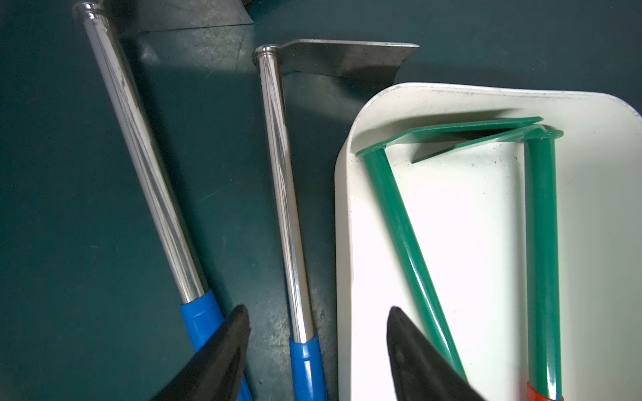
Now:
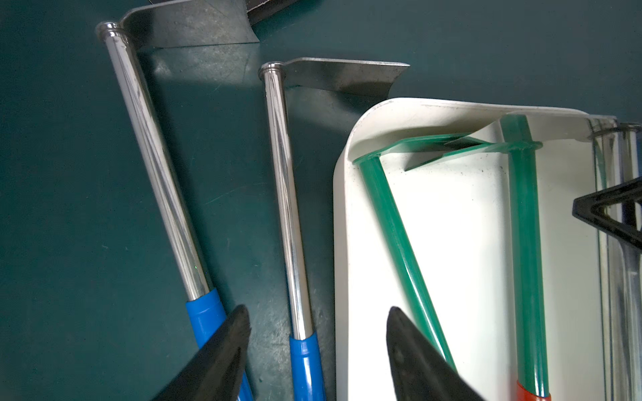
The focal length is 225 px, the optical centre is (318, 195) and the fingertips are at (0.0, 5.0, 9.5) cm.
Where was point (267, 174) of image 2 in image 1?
[263, 168]
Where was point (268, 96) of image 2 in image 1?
[263, 83]
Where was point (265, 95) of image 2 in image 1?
[260, 82]
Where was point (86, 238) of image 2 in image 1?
[74, 238]
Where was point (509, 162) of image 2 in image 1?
[524, 152]
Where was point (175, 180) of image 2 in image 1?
[164, 175]
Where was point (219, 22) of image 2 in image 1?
[209, 2]
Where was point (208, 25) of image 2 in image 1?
[198, 6]
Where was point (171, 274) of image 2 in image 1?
[164, 275]
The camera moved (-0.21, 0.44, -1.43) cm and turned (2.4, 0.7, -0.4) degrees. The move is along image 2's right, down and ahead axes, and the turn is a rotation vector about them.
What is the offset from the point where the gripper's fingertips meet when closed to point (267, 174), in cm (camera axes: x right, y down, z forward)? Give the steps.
Match in image 1: (263, 168)
Lens distortion: small
With the camera's turn undone = (263, 168) rotated by (-2.4, -0.7, 0.4) degrees = (260, 177)
Parallax in x = 260 - 267 = -7 px, too small to triangulate
Estimated depth ≈ 22.9 cm
Right of the camera = (x - centre x) × depth / focal length = (267 - 318) × 22.9 / 225 = -5.2 cm
Down from the camera = (y - centre y) × depth / focal length = (174 - 195) × 22.9 / 225 = -2.1 cm
Offset = (right, down, depth) - fingertips = (-5.2, -2.1, 22.9) - (0.0, 5.0, 9.5) = (-5.2, -7.1, 13.4) cm
Between the fingers? no
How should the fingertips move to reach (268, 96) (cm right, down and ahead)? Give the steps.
Match in image 1: (263, 83)
Lens distortion: small
With the camera's turn undone = (263, 83) rotated by (-2.4, -0.7, 0.4) degrees = (262, 94)
Parallax in x = 262 - 268 = -6 px, too small to triangulate
Estimated depth ≈ 21.3 cm
Right of the camera ≈ -4.7 cm
Down from the camera ≈ -8.8 cm
Offset = (right, down, depth) - fingertips = (-4.7, -8.8, 21.3) - (0.0, 5.0, 9.5) = (-4.7, -13.8, 11.8) cm
Between the fingers? no
